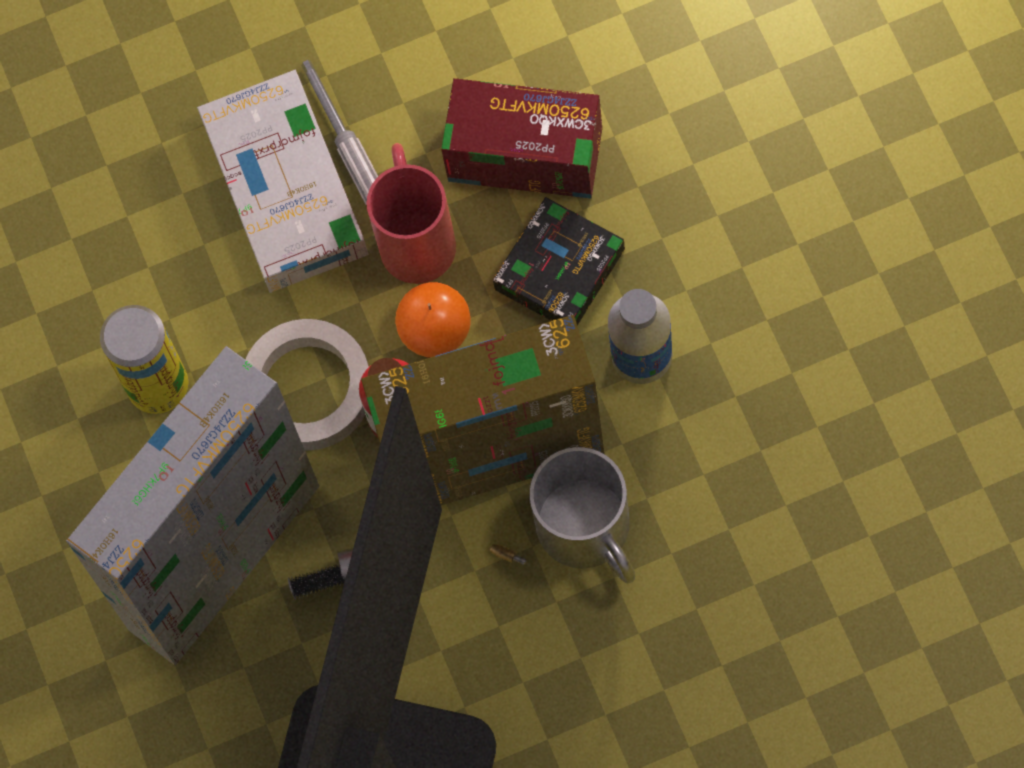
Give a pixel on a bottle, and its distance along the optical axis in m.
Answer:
[640,337], 2.743 m

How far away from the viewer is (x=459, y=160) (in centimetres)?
285.0

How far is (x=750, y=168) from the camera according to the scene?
113.74 inches

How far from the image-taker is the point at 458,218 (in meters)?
2.891

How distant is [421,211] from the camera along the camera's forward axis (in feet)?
9.467

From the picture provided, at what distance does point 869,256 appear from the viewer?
2.857 m

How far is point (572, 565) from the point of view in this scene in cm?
278.2

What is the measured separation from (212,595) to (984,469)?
64.4 centimetres

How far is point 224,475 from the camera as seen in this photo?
258.9 cm

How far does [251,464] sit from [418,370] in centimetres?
14.9

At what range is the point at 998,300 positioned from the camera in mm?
2838

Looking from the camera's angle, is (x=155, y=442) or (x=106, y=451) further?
(x=106, y=451)

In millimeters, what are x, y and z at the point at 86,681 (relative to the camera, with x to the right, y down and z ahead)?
(-351, 245, 2784)

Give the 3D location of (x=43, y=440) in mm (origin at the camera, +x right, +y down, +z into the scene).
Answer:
(-396, 48, 2852)

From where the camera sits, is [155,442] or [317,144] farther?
[317,144]

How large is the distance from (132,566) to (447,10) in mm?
666

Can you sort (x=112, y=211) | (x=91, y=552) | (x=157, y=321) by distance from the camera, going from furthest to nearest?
(x=112, y=211) > (x=157, y=321) > (x=91, y=552)

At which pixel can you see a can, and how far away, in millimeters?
(144, 359), 2728 millimeters

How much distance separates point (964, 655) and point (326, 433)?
0.557 meters
